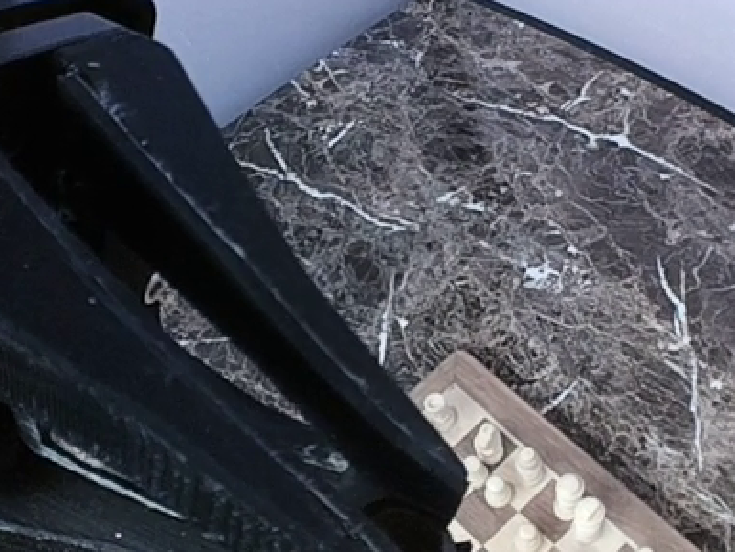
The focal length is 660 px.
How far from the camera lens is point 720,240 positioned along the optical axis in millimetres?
467

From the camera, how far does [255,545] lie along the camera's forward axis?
0.207ft

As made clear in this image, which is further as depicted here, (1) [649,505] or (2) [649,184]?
(2) [649,184]

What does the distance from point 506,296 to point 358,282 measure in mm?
122

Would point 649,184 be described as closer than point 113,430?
No

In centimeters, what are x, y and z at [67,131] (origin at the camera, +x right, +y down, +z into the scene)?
(-3.9, -1.9, 7.8)

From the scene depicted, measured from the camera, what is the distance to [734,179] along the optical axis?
0.496 m

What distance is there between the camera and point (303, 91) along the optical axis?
28.37 inches

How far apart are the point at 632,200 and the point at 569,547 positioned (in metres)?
0.291

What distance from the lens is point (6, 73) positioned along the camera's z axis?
0.071 meters

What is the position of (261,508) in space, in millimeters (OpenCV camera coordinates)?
(-10, 23, 61)

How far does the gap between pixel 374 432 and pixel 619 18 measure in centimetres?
65.9

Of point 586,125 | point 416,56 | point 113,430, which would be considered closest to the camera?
point 113,430

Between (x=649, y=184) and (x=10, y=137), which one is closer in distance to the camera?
(x=10, y=137)

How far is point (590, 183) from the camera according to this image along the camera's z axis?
0.536 metres

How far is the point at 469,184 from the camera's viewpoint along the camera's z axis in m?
0.570

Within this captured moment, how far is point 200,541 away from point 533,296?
44.0 centimetres

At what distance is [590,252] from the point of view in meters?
0.497

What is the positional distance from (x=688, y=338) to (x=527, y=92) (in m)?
0.302

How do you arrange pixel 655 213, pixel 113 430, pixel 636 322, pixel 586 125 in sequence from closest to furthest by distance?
pixel 113 430
pixel 636 322
pixel 655 213
pixel 586 125

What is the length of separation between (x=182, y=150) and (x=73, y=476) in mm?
47

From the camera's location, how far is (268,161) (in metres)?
0.661

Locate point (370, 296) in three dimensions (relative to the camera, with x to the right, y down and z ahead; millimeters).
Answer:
(2, 16, 529)
